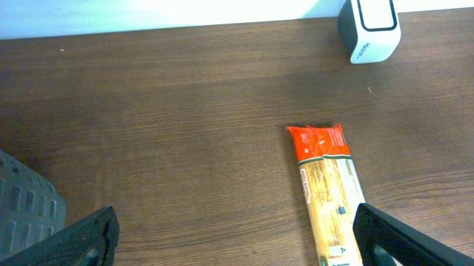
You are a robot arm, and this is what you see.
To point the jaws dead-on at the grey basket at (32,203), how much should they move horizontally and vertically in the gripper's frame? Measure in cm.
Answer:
22 centimeters left / 11 centimeters down.
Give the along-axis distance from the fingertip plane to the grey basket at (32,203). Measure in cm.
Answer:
Approx. 13 centimeters.
